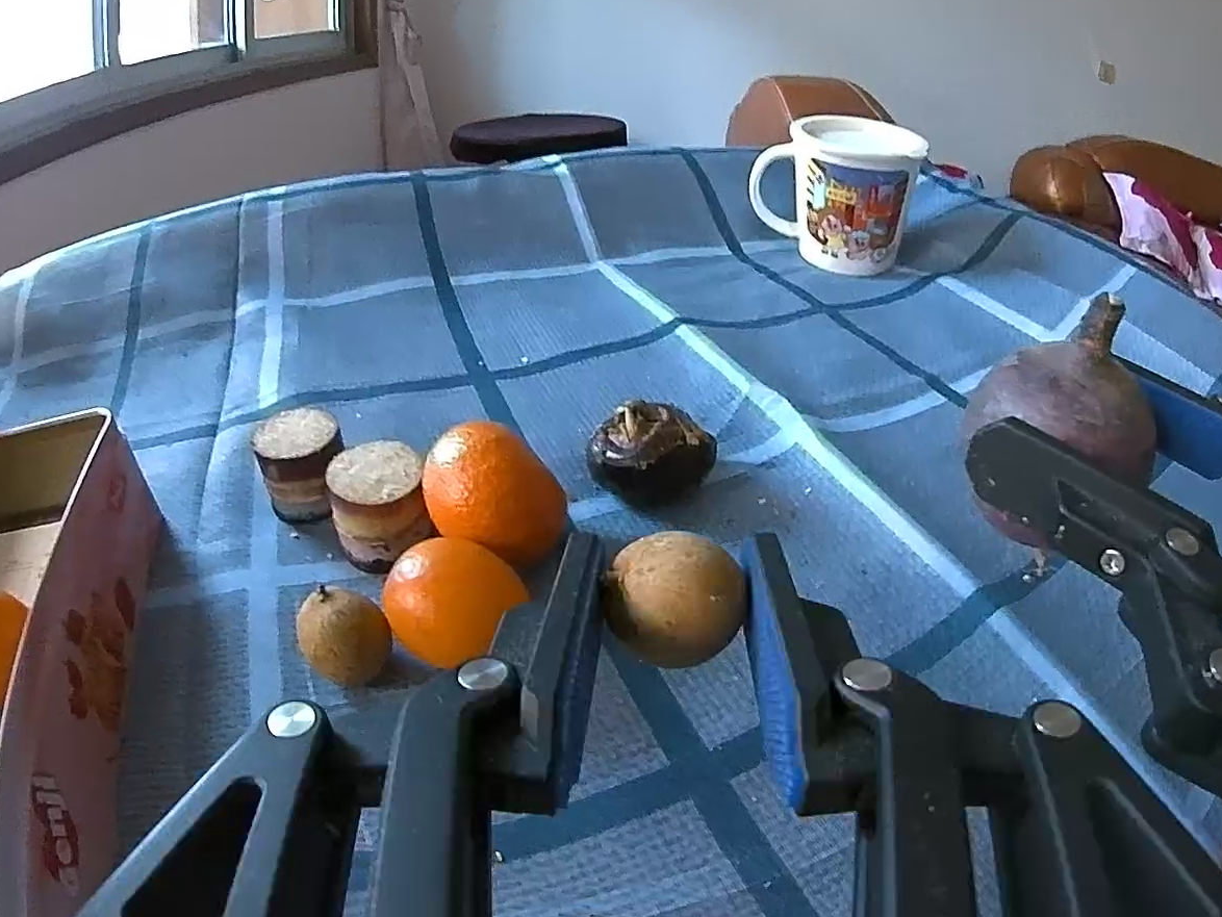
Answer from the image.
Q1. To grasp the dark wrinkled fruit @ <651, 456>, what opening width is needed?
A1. 3.9 cm

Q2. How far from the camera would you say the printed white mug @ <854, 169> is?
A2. 38.6 cm, roughly.

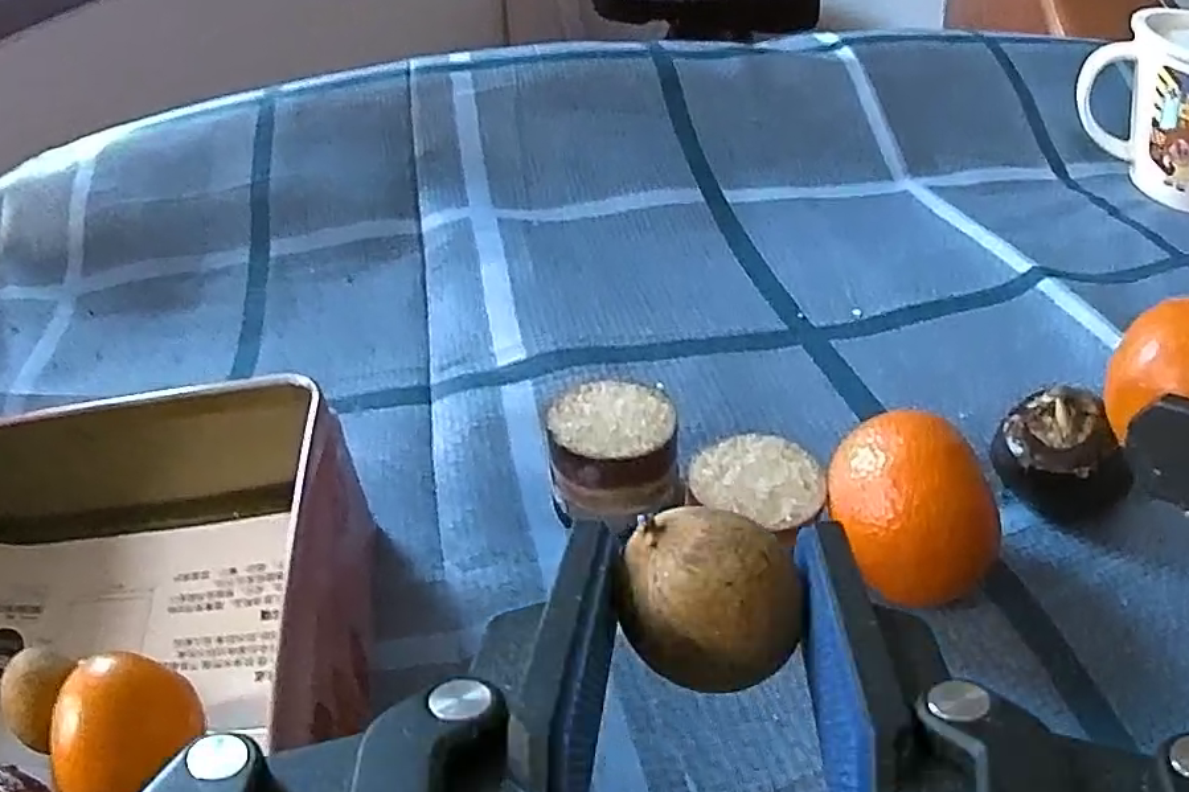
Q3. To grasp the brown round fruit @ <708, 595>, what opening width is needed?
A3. 2.5 cm

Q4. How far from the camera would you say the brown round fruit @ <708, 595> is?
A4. 10.2 cm, roughly.

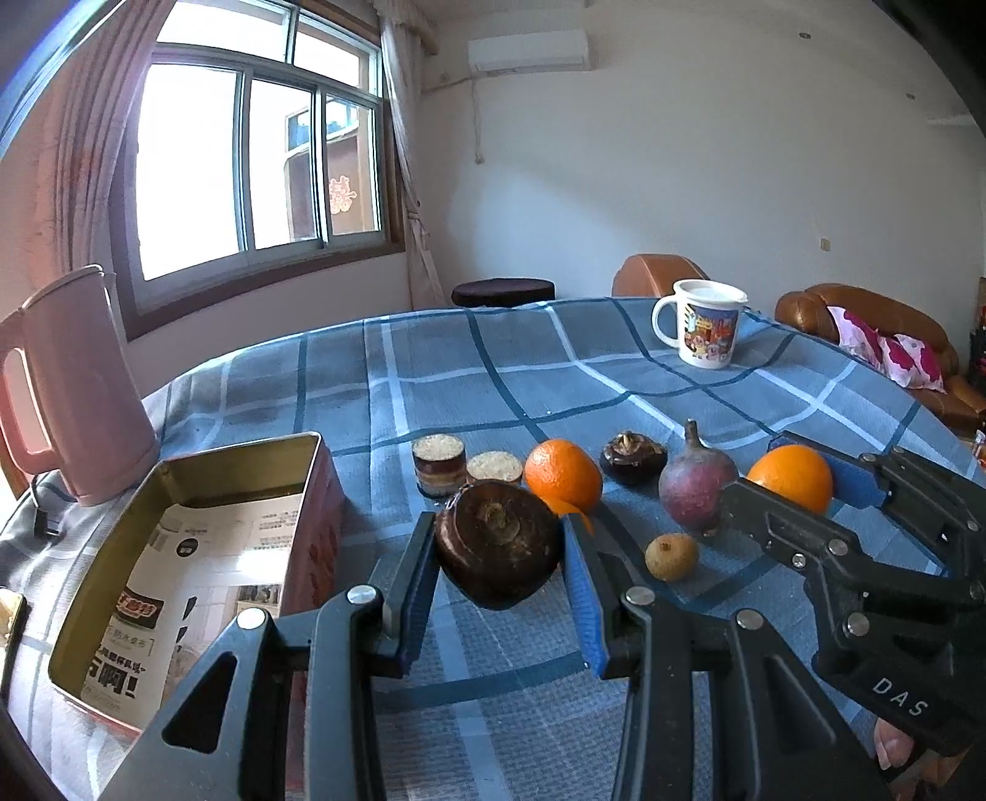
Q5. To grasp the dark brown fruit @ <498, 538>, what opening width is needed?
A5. 3.7 cm

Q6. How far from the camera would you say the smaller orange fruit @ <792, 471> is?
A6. 10.1 cm, roughly.

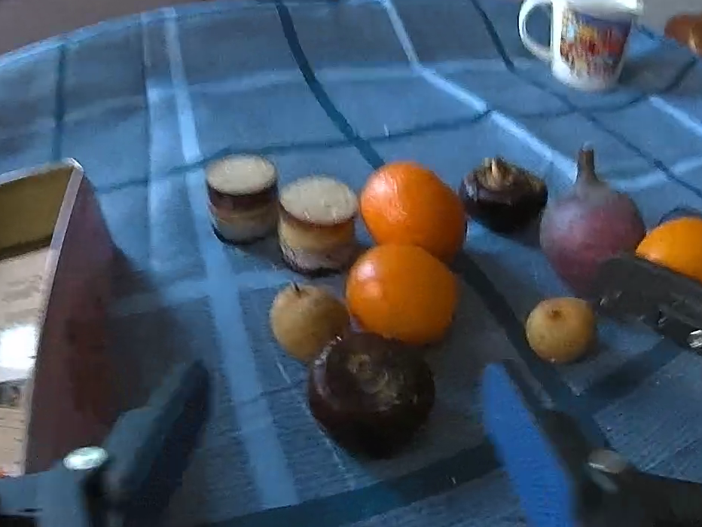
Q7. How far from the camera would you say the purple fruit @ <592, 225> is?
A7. 16.6 cm, roughly.

